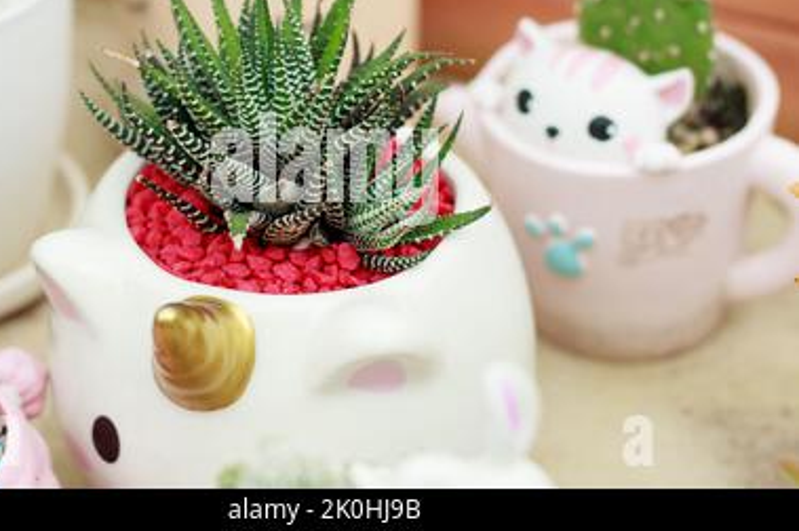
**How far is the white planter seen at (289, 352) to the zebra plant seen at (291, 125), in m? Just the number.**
0.046

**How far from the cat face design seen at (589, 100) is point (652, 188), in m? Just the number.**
0.024

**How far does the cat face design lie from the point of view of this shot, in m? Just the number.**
0.558

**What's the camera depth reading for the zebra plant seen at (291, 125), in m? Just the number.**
0.500

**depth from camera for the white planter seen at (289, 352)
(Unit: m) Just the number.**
0.488

